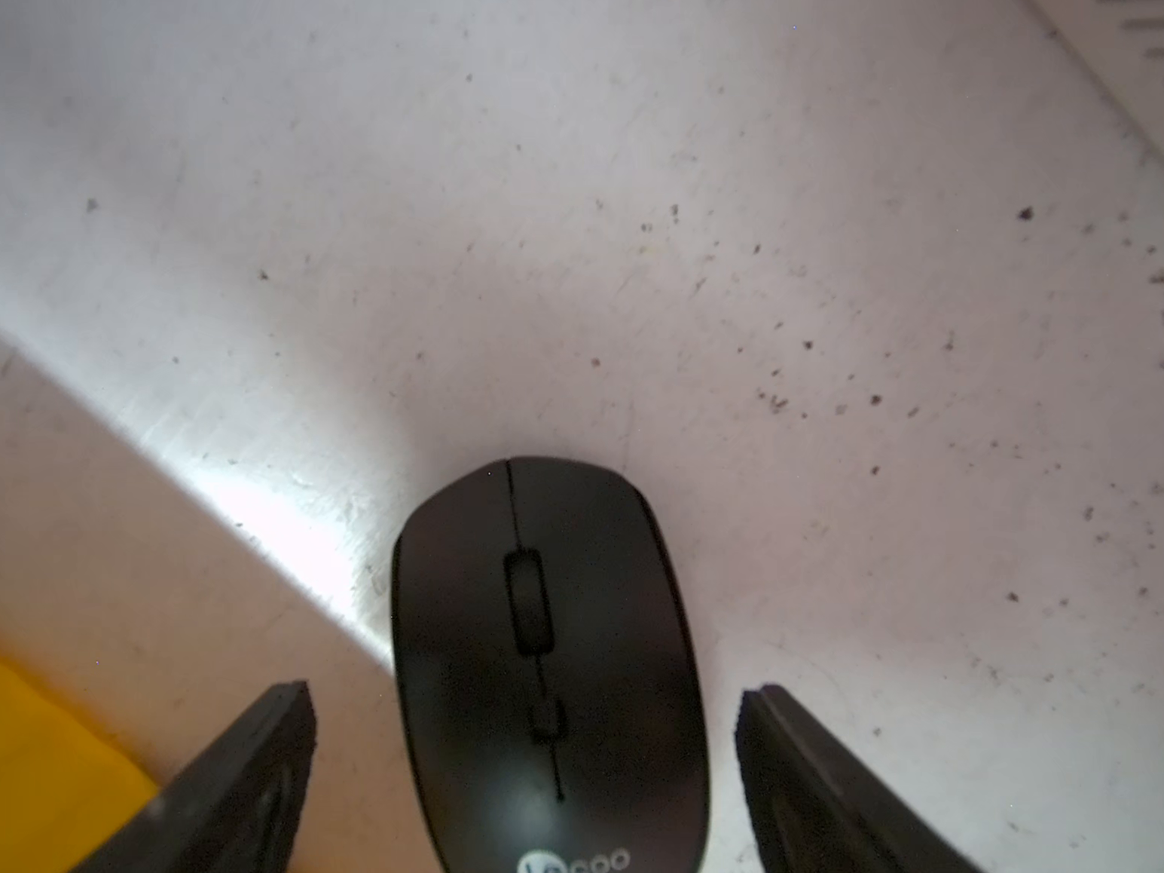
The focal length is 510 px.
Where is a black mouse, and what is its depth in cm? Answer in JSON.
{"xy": [548, 665], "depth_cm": 9.1}
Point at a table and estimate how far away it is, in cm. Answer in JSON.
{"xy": [618, 210], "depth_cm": 10.3}
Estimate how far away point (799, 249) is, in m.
0.104
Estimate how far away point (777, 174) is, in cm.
10.2
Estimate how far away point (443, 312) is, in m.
0.106
